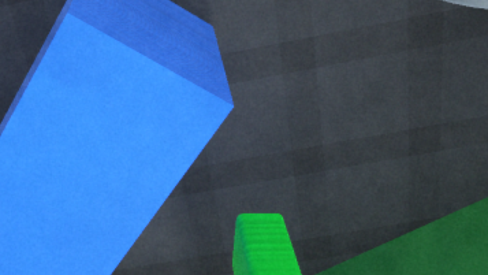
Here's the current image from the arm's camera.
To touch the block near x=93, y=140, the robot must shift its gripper 0.2 cm to the left, 1.6 cm up and 2.2 cm forward.
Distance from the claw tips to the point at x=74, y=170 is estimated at 2.4 cm.
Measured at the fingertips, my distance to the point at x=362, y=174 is 13.1 cm.
